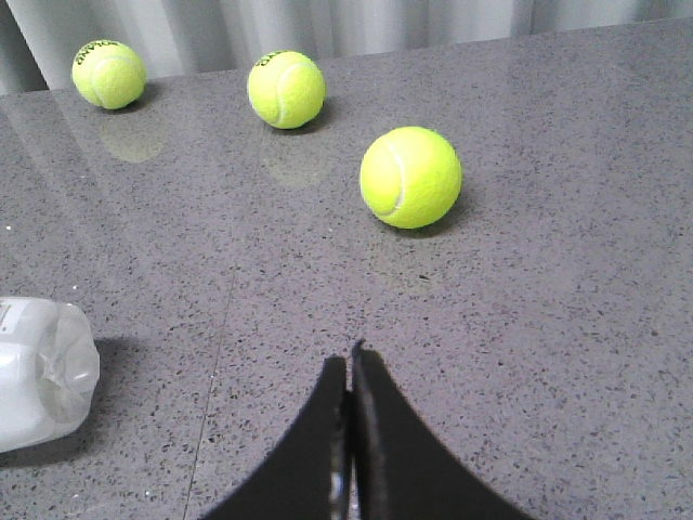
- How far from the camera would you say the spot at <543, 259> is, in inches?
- 13.1 inches
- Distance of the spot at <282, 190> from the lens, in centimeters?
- 42.5 centimeters
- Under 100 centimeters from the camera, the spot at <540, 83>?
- yes
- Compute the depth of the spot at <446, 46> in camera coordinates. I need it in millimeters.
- 619 millimeters
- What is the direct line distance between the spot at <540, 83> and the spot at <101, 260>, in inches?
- 16.6 inches
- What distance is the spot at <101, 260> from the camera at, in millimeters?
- 378 millimeters
